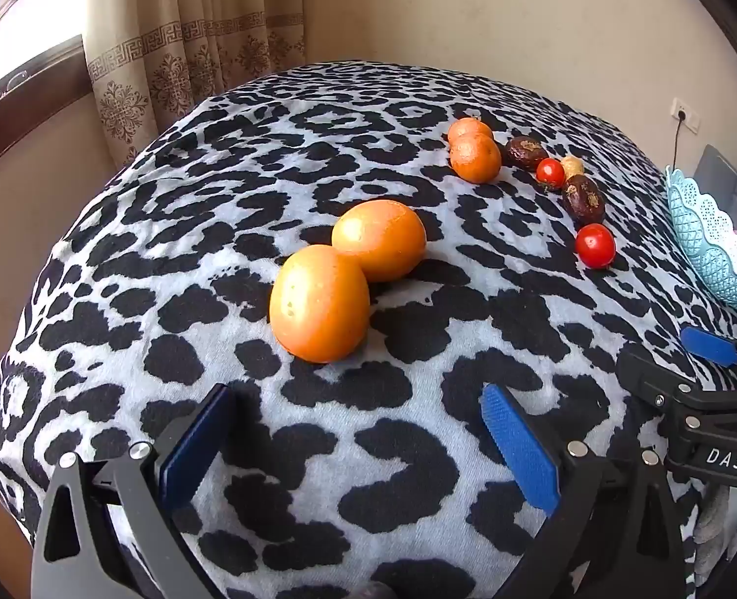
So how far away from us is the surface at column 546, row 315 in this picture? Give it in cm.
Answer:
13.0 cm
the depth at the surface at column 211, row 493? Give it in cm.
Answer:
7.9 cm
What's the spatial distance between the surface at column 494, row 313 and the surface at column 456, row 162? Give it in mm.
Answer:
122 mm
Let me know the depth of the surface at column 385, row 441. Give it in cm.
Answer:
9.8 cm
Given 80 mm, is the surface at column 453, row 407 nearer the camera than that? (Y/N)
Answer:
N
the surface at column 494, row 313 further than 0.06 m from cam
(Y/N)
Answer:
Y
